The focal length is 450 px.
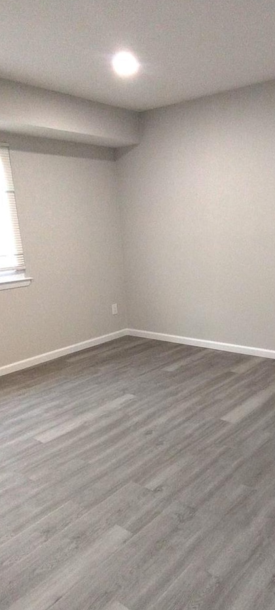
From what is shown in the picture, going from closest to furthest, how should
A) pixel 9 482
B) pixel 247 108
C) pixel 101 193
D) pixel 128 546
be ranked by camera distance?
pixel 128 546 → pixel 9 482 → pixel 247 108 → pixel 101 193

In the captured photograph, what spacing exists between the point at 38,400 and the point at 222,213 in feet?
8.05

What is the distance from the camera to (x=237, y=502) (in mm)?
2031

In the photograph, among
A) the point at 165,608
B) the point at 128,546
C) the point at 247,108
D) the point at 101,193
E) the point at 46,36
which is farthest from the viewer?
the point at 101,193

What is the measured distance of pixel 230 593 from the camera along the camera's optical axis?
150cm

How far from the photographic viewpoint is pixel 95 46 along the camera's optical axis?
3055mm

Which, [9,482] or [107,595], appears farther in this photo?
[9,482]

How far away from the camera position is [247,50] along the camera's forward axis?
3.23 metres

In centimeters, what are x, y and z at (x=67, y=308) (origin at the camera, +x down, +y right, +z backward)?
(5, -76, -490)

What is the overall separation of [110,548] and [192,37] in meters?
2.95

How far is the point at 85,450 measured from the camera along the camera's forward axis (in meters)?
2.69

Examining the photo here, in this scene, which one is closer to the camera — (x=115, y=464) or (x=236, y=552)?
(x=236, y=552)

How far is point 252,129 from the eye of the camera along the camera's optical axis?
4093 millimetres

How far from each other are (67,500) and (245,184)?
320cm

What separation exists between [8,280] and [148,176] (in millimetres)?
1902

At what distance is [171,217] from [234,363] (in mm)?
1738

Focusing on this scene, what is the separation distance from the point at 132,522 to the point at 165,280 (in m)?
3.38

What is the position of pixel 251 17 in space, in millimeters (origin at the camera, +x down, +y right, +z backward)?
(-1607, 654, -2722)

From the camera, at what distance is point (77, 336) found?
16.6ft

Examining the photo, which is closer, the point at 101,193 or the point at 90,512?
the point at 90,512

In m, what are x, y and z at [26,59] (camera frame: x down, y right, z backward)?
(-1.61, -0.73, -3.25)

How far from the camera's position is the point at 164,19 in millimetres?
2708

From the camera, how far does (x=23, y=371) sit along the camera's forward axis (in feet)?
14.5
